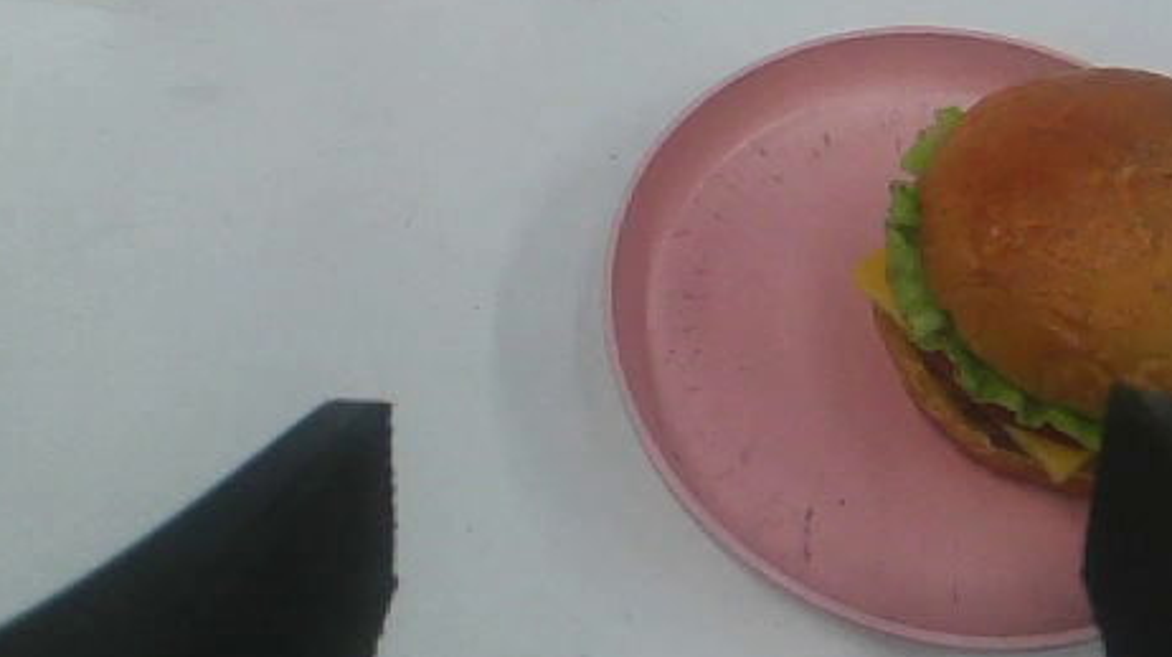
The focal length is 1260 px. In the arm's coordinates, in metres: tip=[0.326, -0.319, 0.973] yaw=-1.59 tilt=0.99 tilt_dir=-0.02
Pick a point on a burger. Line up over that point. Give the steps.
Burger: at (1112, 247)
Spot straight below the gripper: below the picture
Error right in the picture ≈ 0.094 m
Error up in the picture ≈ 0.116 m
Picture right, in the arm's axes = (cos(yaw), sin(yaw)) = (cos(-1.59), sin(-1.59)) = (-0.019, -1.000)
Picture up, in the arm's axes = (-sin(yaw), cos(yaw)) = (1.000, -0.019)
Move = error right * picture right + error up * picture up = 0.094 * (-0.019, -1.000) + 0.116 * (1.000, -0.019) = (0.114, -0.096) m
Target = tip + move = (0.326, -0.319) + (0.114, -0.096) = (0.440, -0.415) m
Length of the move = sqrt(0.114^2 + (-0.096)^2) = 0.149 m
Lined up to begin with (within 0.02 m)? 0.149 >= 0.02, so no
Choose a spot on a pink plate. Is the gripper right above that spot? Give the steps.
Pink plate: at (744, 336)
Spot straight below the gripper: below the picture
Error right in the picture ≈ 0.007 m
Error up in the picture ≈ 0.140 m
Picture right, in the arm's axes = (cos(yaw), sin(yaw)) = (cos(-1.59), sin(-1.59)) = (-0.019, -1.000)
Picture up, in the arm's axes = (-sin(yaw), cos(yaw)) = (1.000, -0.019)
Move = error right * picture right + error up * picture up = 0.007 * (-0.019, -1.000) + 0.140 * (1.000, -0.019) = (0.140, -0.010) m
Target = tip + move = (0.326, -0.319) + (0.140, -0.010) = (0.466, -0.329) m
Length of the move = sqrt(0.140^2 + (-0.010)^2) = 0.140 m
Lined up (within 0.02 m)? 0.140 >= 0.02, so no
